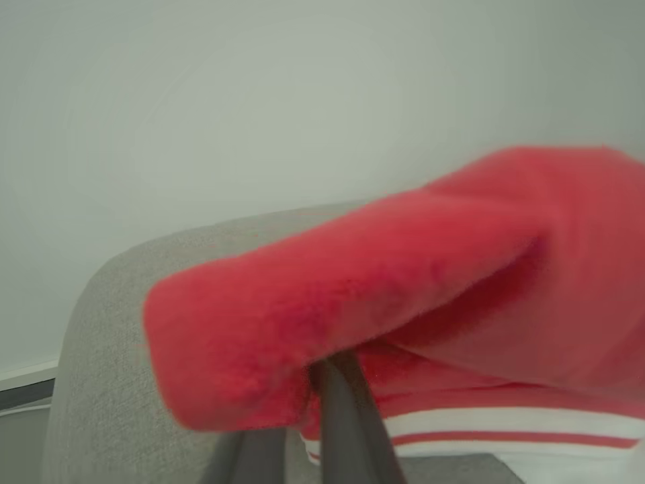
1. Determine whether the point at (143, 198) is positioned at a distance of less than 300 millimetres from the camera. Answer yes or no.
No
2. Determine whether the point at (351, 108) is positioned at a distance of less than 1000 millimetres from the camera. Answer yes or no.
Yes
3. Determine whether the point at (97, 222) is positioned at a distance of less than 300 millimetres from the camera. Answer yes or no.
No
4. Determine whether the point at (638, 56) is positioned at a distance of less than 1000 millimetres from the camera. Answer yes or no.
Yes
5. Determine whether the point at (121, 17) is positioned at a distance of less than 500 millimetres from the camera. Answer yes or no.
Yes
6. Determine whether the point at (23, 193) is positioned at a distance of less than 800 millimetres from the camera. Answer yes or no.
Yes
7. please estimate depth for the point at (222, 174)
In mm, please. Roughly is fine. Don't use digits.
Four hundred seventy millimetres
